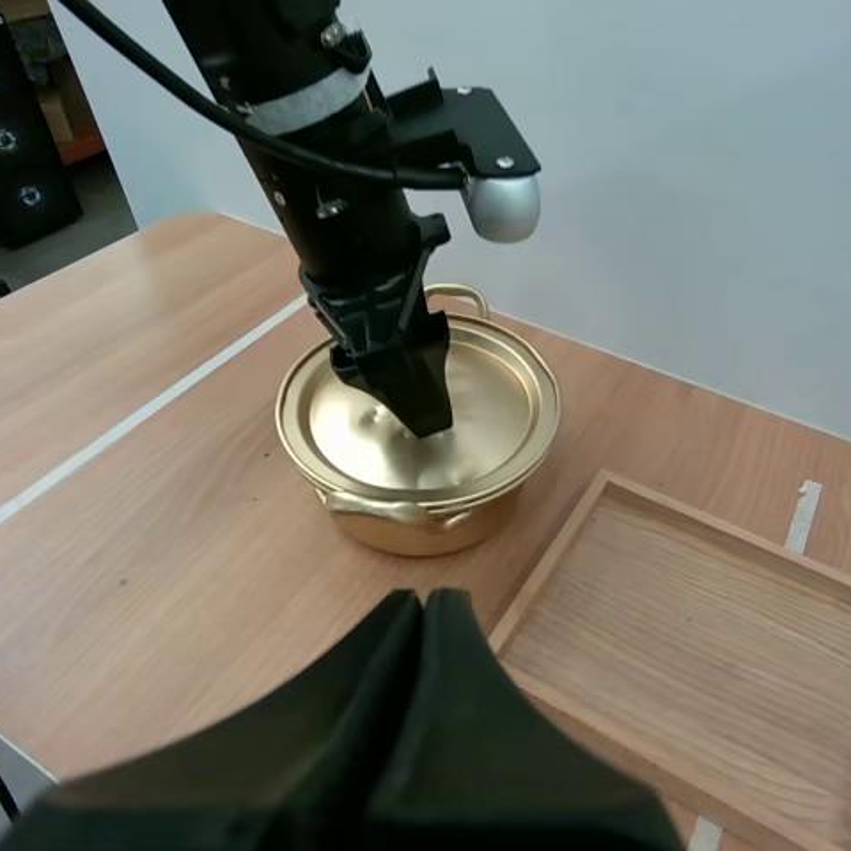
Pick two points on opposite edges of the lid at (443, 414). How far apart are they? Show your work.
Real span ~ 16.4 cm
Edge pixels: (285, 447), (558, 391)
Apparent span = sqrt((558 - 285)**2 + (447 - 391)**2) = 279 px
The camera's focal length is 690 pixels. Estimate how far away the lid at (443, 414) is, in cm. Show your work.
Depth = focal length * real span / apparent span = 690 * 16.4 / 279 = 40.6 cm
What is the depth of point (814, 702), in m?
0.36
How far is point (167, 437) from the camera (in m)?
0.49
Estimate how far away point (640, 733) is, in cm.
34.2
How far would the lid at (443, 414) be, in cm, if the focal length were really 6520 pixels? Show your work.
Depth = focal length * real span / apparent span = 6520 * 16.4 / 279 = 383.3 cm
